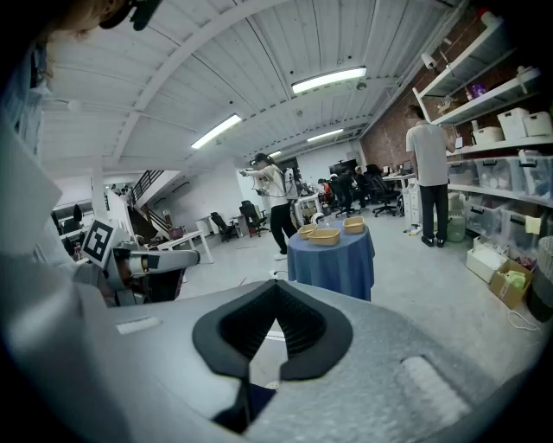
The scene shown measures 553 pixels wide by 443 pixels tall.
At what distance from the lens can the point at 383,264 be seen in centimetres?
115.3

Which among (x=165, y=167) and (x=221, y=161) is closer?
(x=165, y=167)

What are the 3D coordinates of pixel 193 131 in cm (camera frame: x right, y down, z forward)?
(-178.1, -185.9, 224.2)

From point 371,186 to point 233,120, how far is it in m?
3.067

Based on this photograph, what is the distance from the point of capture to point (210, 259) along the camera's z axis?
260.5 cm

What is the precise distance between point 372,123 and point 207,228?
7.036 m

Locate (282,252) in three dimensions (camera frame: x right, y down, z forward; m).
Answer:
(0.112, 0.549, 2.025)

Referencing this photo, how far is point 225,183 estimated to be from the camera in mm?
4497

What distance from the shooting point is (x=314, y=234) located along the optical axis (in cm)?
74.1

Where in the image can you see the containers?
(325, 237)

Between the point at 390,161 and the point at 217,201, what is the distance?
5.949m

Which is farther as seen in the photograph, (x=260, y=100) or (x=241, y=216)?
(x=241, y=216)

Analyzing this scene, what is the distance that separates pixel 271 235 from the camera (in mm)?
3475

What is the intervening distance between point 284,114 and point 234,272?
11.827 ft

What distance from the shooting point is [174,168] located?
3.115m

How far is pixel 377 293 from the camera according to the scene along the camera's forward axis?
2.844ft

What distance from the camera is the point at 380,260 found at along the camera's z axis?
4.004 feet

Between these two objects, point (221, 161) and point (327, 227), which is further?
point (221, 161)

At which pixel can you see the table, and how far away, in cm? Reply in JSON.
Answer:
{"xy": [333, 268], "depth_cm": 57.1}
